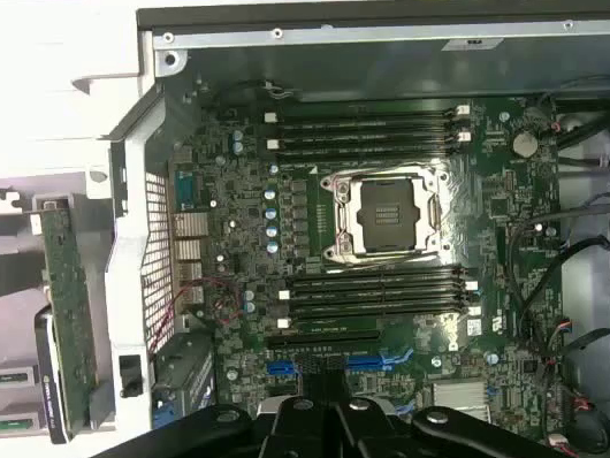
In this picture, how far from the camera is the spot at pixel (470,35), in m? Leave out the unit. 0.210
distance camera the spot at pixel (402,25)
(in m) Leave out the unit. 0.209
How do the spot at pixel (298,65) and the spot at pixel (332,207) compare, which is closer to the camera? spot at pixel (298,65)
